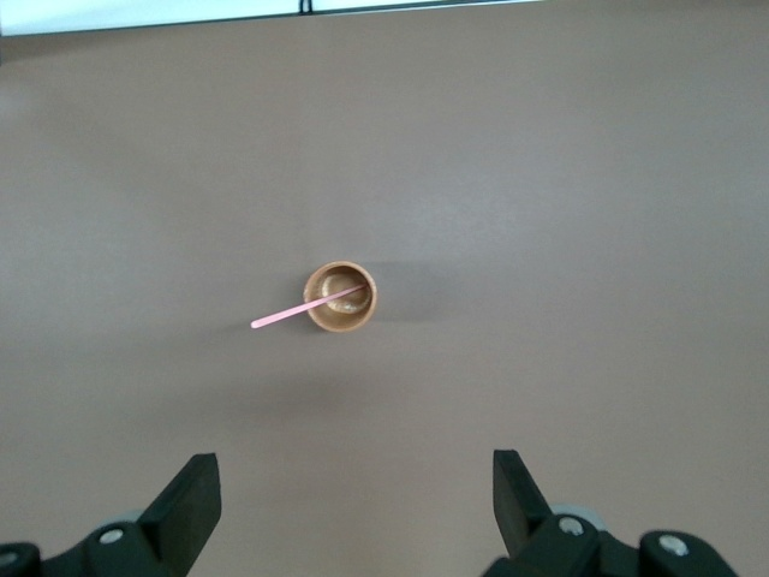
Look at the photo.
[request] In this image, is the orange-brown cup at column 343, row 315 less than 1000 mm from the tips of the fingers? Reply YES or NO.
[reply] YES
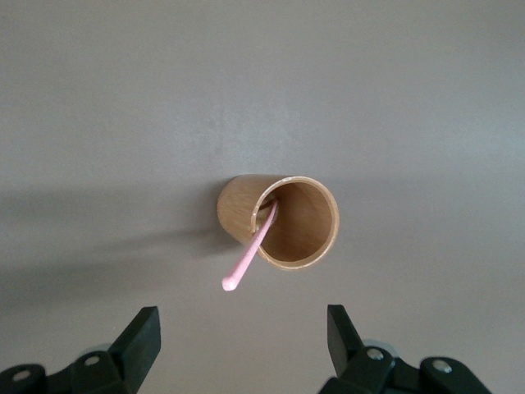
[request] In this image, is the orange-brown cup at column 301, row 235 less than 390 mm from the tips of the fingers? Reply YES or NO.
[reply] YES
